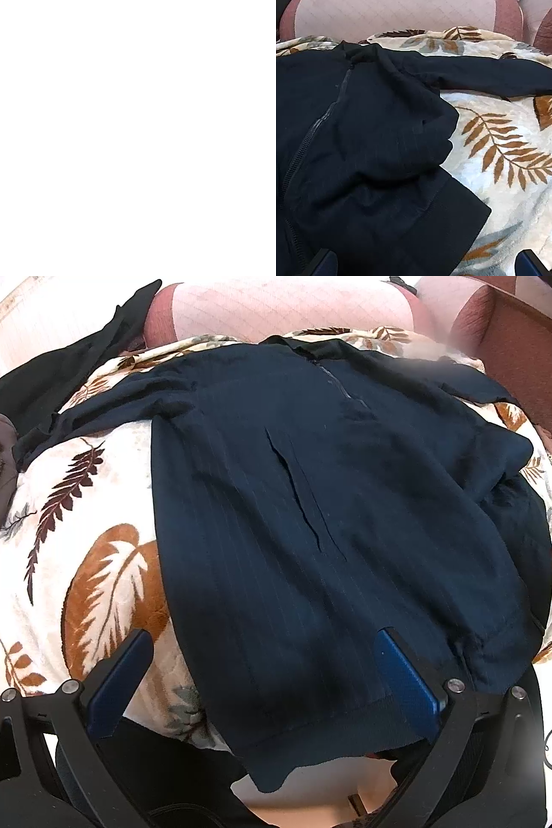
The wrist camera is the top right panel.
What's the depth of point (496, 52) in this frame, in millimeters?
485 millimeters from the camera.
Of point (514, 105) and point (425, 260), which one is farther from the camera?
Point (514, 105) is deeper.
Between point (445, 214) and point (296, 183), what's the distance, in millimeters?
162 millimeters or so.
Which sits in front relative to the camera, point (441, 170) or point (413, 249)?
It's point (413, 249).
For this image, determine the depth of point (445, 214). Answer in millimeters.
Roughly 203 millimeters from the viewpoint.
